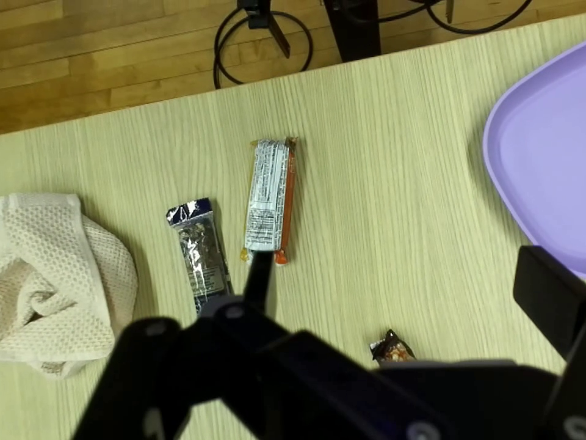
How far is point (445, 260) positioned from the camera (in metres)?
0.408

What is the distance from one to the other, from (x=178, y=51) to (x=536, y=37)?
3.428 feet

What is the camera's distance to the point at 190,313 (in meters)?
0.456

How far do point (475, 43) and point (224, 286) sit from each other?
0.329 m

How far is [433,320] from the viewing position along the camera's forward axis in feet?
1.340

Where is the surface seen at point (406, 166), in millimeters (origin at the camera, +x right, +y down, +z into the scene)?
(107, -50, 417)

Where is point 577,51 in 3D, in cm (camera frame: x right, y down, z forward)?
(23.9, -14.2, 36.8)

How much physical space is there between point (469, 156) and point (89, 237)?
1.214ft

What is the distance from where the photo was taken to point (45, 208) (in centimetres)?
44.3

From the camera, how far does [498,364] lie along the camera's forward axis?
0.315 feet

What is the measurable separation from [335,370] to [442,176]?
14.00 inches

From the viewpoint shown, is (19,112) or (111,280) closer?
(111,280)

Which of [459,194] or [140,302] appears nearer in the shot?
[459,194]

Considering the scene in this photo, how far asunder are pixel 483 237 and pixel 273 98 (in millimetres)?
240

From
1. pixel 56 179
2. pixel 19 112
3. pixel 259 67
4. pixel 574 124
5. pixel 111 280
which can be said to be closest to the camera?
pixel 574 124

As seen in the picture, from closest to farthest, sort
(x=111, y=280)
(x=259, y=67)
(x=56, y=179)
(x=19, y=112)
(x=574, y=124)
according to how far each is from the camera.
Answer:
(x=574, y=124) < (x=111, y=280) < (x=56, y=179) < (x=259, y=67) < (x=19, y=112)

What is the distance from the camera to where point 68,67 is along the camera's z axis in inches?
51.93

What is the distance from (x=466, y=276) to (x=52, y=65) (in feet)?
4.451

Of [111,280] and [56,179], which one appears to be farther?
[56,179]

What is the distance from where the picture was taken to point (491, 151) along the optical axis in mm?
389

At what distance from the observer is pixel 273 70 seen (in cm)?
118.0

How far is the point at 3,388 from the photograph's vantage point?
492mm

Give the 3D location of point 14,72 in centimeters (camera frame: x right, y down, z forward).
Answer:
(-82.2, -43.6, 135.9)
